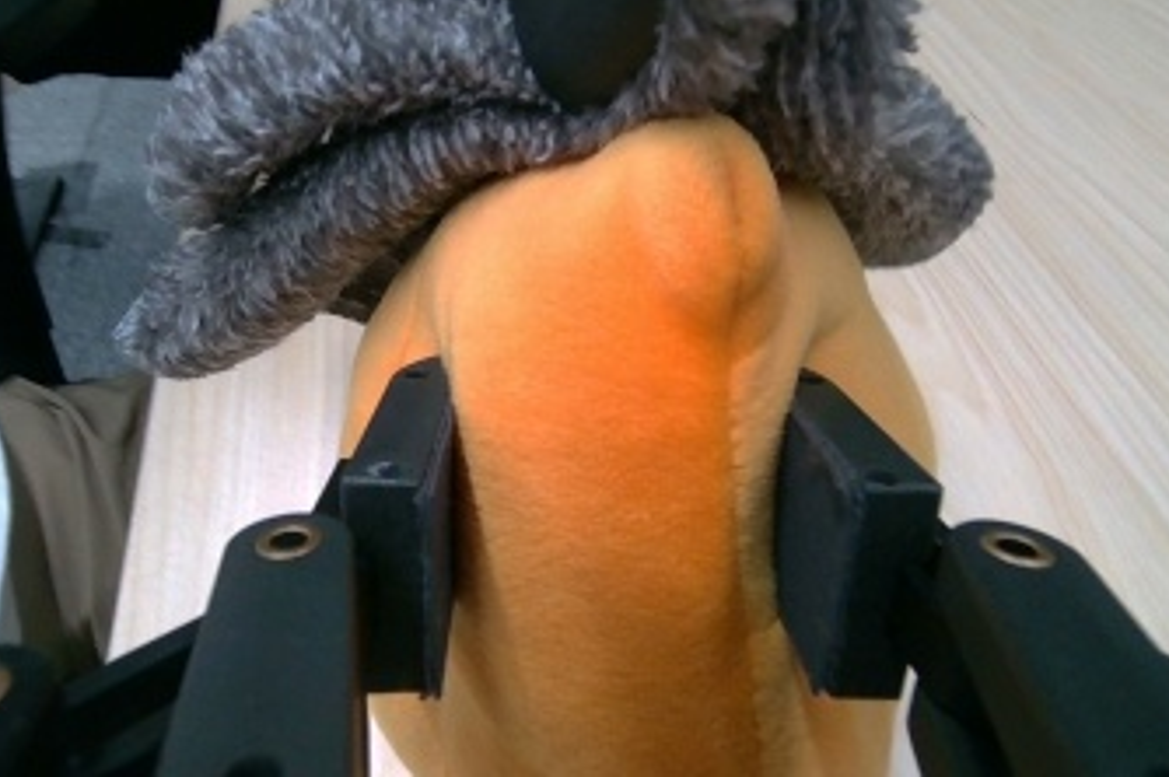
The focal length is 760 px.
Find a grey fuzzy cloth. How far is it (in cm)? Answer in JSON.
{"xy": [362, 103], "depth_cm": 9.6}
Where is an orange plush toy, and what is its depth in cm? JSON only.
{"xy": [614, 243], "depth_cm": 7.1}
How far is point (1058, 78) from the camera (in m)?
0.366
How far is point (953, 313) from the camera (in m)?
0.267
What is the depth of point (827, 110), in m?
0.088
